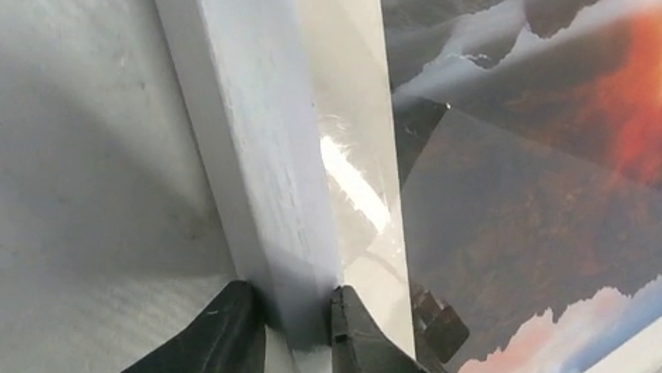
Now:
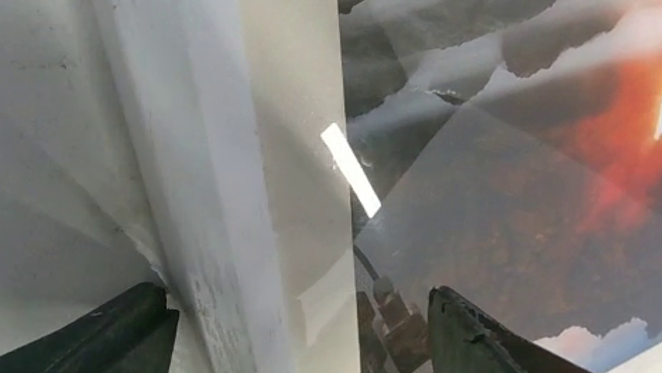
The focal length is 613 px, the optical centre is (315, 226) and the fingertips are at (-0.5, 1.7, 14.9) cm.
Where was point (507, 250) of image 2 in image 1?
[541, 213]
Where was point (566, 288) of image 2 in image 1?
[596, 249]
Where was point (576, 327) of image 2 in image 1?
[608, 288]
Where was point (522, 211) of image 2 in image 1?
[553, 171]
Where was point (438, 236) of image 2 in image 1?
[477, 202]
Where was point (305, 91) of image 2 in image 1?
[354, 65]
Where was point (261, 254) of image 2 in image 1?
[327, 242]
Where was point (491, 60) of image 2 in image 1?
[516, 22]
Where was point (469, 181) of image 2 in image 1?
[502, 144]
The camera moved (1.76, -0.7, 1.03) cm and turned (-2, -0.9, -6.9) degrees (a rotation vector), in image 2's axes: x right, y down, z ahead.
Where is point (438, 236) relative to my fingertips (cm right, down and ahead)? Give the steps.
Match in image 1: (477, 202)
Lens distortion: small
Without the rotation = (477, 202) rotated by (2, 0.9, 6.9) degrees = (491, 201)
Parallax in x = 491 - 438 = 53 px
Pixels from centre = 491 - 315 = 176 px
Depth = (focal length * move right - pixels from centre * move ahead) / parallax = (613 * 1.76 - 176 * 1.03) / 53 = (1078.88 - 181.28) / 53 = 897.6 / 53 = 16.9 cm
Right of the camera = (x - centre x) * depth / focal length = (438 - 315) * 16.9 / 613 = 3.4 cm
Down from the camera = (y - centre y) * depth / focal length = (236 - 226) * 16.9 / 613 = 0.3 cm
Offset = (right, down, depth) - fingertips = (3.4, 0.3, 16.9) - (-0.5, 1.7, 14.9) = (3.9, -1.4, 2.0) cm
Would the fingertips close on that exact spot? no
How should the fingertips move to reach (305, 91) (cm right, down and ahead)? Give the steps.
Match in image 1: (354, 65)
Lens distortion: small
Without the rotation = (354, 65) rotated by (2, 0.9, 6.9) degrees = (385, 48)
Parallax in x = 385 - 305 = 80 px
Pixels from centre = 385 - 315 = 70 px
Depth = (focal length * move right - pixels from centre * move ahead) / parallax = (613 * 1.76 - 70 * 1.03) / 80 = (1078.88 - 72.1) / 80 = 1006.78 / 80 = 12.6 cm
Right of the camera = (x - centre x) * depth / focal length = (305 - 315) * 12.6 / 613 = -0.2 cm
Down from the camera = (y - centre y) * depth / focal length = (91 - 226) * 12.6 / 613 = -2.8 cm
Offset = (right, down, depth) - fingertips = (-0.2, -2.8, 12.6) - (-0.5, 1.7, 14.9) = (0.3, -4.5, -2.3) cm
Would the fingertips close on that exact spot? no
